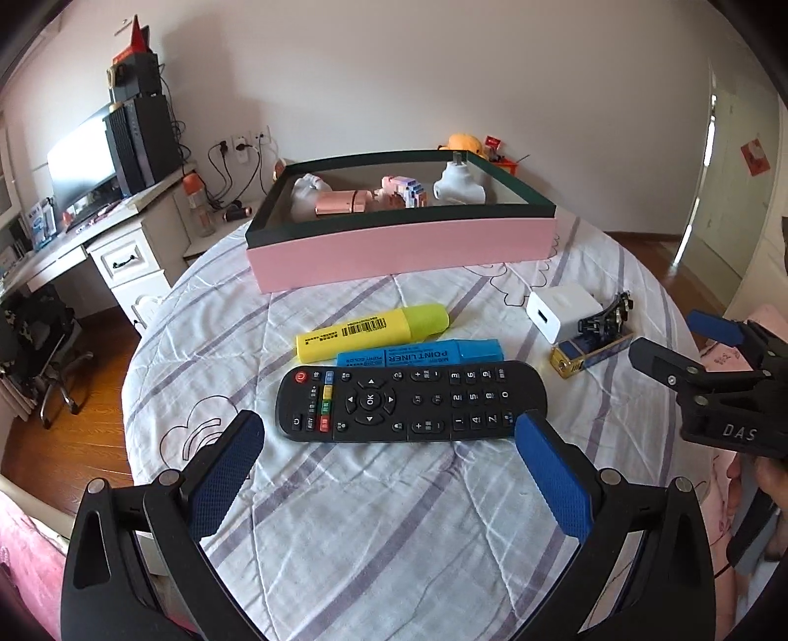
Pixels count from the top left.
1. Give an estimate of the overall length of the yellow highlighter at pixel (400, 326). (in cm) Just the number.
10.2
2. what depth is the black remote at pixel (447, 401) at
(in cm) Just the number.
15.3
3. Give me the depth of the yellow highlighter at pixel (400, 326). (in cm) Just the number.
19.4
